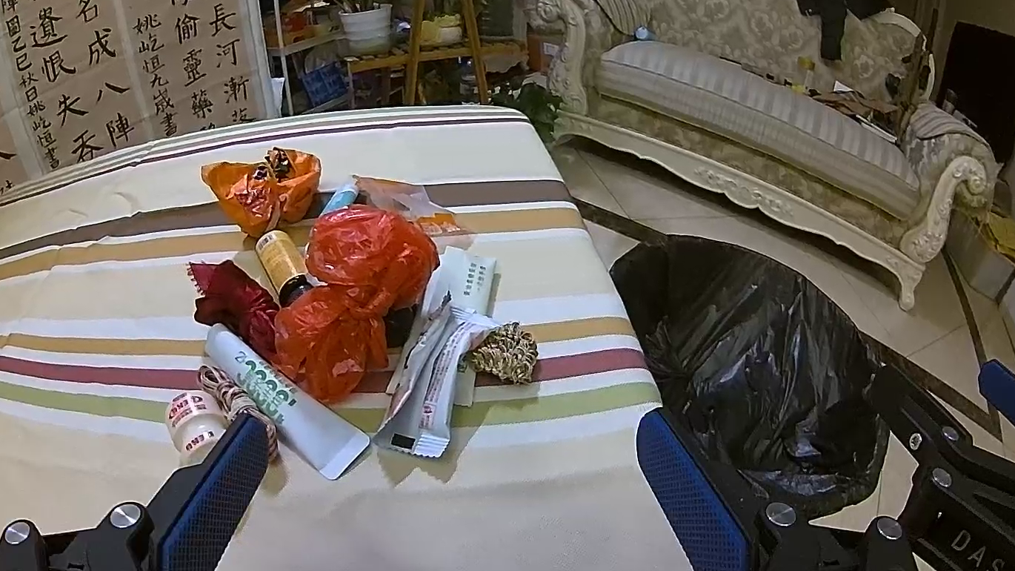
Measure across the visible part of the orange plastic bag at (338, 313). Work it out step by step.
Real span ≈ 8.0 cm
Edges: (301, 386), (392, 213)
Span in pixels = √((392 − 301)² + (386 − 213)²) = 195 px
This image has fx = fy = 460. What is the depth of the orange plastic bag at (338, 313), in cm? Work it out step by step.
Depth = focal length × real span ÷ span in pixels = 460 × 8.0 ÷ 195 = 18.9 cm
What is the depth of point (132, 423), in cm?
17.2
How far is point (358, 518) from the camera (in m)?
0.15
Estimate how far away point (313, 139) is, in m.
0.39
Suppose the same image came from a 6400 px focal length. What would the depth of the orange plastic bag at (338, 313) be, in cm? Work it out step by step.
Depth = focal length × real span ÷ span in pixels = 6400 × 8.0 ÷ 195 = 262.6 cm
